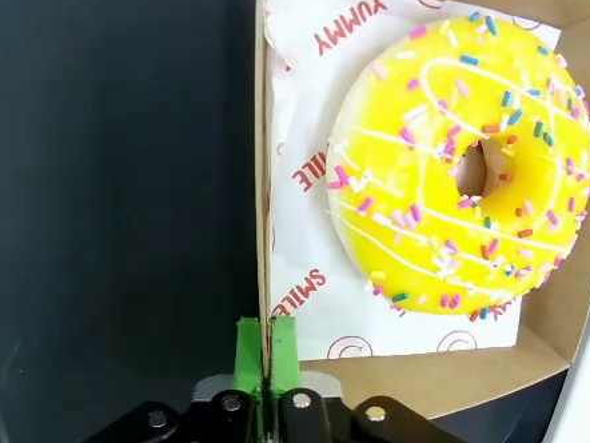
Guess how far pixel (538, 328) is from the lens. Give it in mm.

Depth: 174 mm.

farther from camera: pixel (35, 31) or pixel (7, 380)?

I'd go with pixel (7, 380).

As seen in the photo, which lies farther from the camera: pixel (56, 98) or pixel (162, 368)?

Looks like pixel (162, 368).

